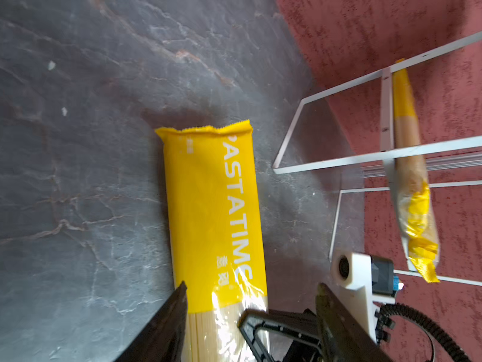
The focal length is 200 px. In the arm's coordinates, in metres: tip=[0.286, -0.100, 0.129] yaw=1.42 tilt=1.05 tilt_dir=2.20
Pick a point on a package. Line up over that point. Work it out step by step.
Package: pixel (208, 155)
Spot straight below the gripper: (143, 263)
Gap right in the image ≈ 0.029 m
Gap up in the image ≈ 0.085 m
Image right, in the arm's axes = (cos(yaw), sin(yaw)) = (cos(1.42), sin(1.42)) = (0.150, 0.989)
Image up, in the arm's axes = (-sin(yaw), cos(yaw)) = (-0.989, 0.150)
Move = gap right × image right + gap up × image up = 0.029 × (0.150, 0.989) + 0.085 × (-0.989, 0.150) = (-0.080, 0.041) m
Target = tip + move = (0.286, -0.100) + (-0.080, 0.041) = (0.206, -0.059) m
Distance to move = √((-0.080)² + 0.041²) = 0.090 m
Lined up before moving (within 0.02 m)? 0.090 ≥ 0.02, so no
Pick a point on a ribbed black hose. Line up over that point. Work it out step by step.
Ribbed black hose: pixel (389, 309)
Spot straight below the gripper: (143, 263)
Gap right in the image ≈ 0.154 m
Gap up in the image ≈ -0.042 m
Image right, in the arm's axes = (cos(yaw), sin(yaw)) = (cos(1.42), sin(1.42)) = (0.150, 0.989)
Image up, in the arm's axes = (-sin(yaw), cos(yaw)) = (-0.989, 0.150)
Move = gap right × image right + gap up × image up = 0.154 × (0.150, 0.989) + (-0.042) × (-0.989, 0.150) = (0.065, 0.146) m
Target = tip + move = (0.286, -0.100) + (0.065, 0.146) = (0.351, 0.046) m
Distance to move = √(0.065² + 0.146²) = 0.160 m
Lined up before moving (within 0.02 m)? 0.160 ≥ 0.02, so no
